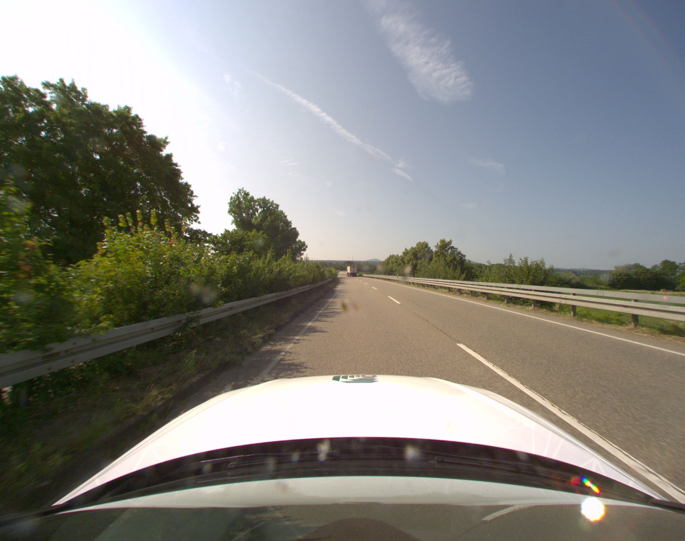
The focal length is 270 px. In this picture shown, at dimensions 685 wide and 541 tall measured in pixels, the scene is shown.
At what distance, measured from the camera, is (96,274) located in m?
3.14

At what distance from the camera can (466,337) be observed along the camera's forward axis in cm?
611

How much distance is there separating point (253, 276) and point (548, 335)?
799 cm

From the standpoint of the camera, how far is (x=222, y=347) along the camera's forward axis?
509 cm

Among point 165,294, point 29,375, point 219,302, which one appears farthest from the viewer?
point 219,302

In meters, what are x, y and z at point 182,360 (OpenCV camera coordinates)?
(-2.49, 1.39, 4.36)

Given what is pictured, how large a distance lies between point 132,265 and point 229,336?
2478mm

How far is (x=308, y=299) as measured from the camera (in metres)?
13.9

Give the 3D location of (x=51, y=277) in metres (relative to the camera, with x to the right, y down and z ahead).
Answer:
(-2.97, 0.07, 2.89)

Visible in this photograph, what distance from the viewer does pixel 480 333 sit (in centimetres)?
647

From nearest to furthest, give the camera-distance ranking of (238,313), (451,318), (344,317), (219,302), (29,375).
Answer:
(29,375) < (219,302) < (238,313) < (451,318) < (344,317)

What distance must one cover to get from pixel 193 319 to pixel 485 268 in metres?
20.5

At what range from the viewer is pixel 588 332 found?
6342 millimetres

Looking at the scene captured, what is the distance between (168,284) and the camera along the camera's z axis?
447 centimetres

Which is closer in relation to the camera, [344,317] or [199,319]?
[199,319]

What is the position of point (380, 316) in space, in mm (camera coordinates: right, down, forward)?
(1319, 1575, 9402)

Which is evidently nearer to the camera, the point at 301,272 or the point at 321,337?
the point at 321,337

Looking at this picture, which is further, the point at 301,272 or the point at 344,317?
the point at 301,272

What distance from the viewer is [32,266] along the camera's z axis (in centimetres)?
260

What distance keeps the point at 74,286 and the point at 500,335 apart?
24.6 ft

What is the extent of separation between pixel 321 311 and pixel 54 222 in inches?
714

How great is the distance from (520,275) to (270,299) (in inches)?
595

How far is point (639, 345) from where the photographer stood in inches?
204
